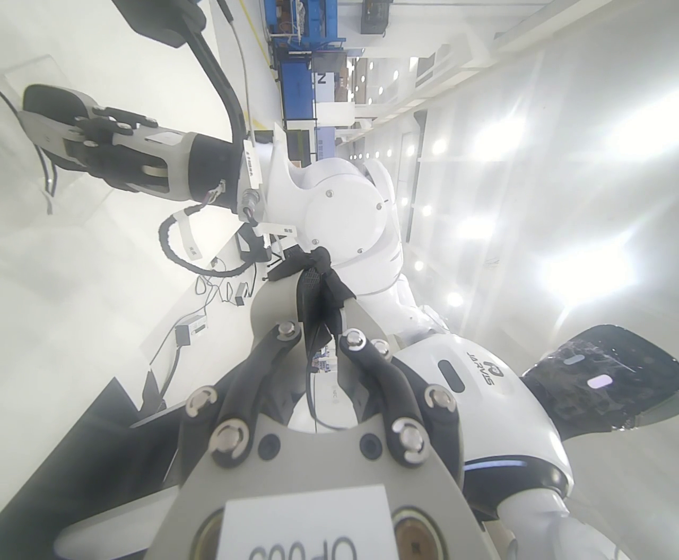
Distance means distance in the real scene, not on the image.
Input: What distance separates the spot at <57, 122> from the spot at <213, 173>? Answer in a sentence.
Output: distance from the spot at <57, 122> to the spot at <213, 173> is roughly 0.1 m
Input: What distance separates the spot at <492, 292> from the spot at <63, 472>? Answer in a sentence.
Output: distance from the spot at <492, 292> to the spot at <63, 472> is roughly 4.6 m
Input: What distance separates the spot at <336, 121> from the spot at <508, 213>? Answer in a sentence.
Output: distance from the spot at <336, 121> to the spot at <508, 213> is roughly 4.2 m
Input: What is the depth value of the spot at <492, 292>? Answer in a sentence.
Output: The camera is separated from the spot at <492, 292> by 3.8 m.
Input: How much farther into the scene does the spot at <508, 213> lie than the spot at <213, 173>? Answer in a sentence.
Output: In this image, the spot at <508, 213> is behind the spot at <213, 173> by roughly 3.4 m.
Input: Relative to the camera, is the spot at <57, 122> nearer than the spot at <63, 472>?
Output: yes
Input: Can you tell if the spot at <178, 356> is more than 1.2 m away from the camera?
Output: yes
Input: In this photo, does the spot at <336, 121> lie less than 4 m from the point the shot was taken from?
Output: no
